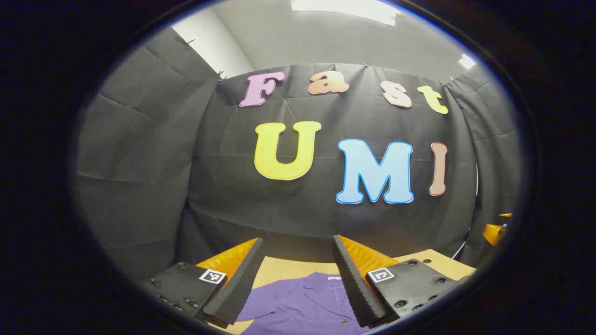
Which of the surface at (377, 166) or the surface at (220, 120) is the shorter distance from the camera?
the surface at (377, 166)
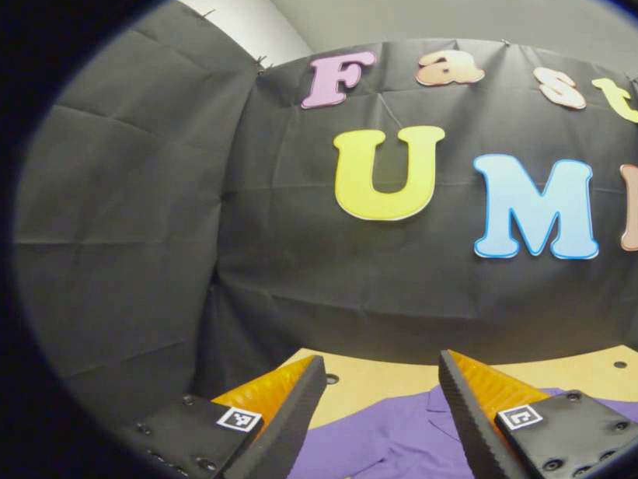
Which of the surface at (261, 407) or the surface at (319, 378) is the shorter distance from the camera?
the surface at (261, 407)
